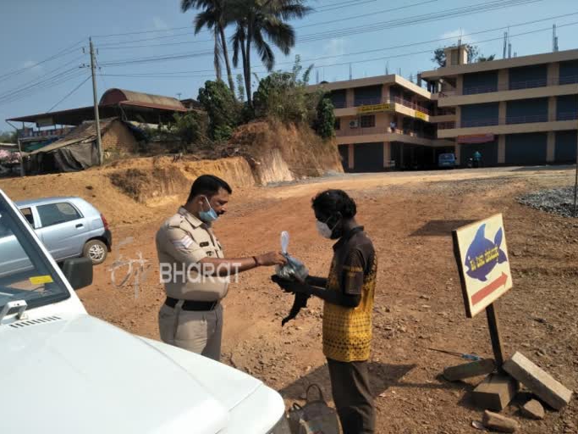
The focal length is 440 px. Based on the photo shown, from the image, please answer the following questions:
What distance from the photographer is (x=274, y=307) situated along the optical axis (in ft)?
19.4

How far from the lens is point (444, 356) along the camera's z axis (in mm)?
4138

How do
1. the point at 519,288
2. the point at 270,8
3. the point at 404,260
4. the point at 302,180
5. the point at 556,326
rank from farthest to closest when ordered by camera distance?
the point at 270,8, the point at 302,180, the point at 404,260, the point at 519,288, the point at 556,326

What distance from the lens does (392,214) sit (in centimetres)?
1075

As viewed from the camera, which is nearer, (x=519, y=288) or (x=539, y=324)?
(x=539, y=324)

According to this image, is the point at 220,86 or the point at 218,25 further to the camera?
the point at 218,25

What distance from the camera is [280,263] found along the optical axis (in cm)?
275

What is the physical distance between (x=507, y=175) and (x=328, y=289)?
49.5ft

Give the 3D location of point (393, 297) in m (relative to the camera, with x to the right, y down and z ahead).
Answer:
(1.36, 1.04, 5.76)

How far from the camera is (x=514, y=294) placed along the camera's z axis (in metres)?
5.40

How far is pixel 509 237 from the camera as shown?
779cm

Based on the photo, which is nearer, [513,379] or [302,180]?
[513,379]

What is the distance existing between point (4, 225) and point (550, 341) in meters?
4.50

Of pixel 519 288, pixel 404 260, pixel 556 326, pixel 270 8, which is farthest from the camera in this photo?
pixel 270 8

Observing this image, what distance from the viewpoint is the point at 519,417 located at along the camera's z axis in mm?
3265

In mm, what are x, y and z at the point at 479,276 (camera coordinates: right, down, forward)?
(1488, 467, 3482)

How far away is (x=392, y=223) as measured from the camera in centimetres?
991

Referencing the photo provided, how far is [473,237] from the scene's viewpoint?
3.42m

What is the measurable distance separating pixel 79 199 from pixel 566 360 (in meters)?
9.04

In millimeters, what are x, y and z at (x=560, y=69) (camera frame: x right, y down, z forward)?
(22114, -11959, 36369)

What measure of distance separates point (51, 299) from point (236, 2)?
3070 cm

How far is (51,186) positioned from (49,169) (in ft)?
33.9

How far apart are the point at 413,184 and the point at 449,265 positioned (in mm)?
8481
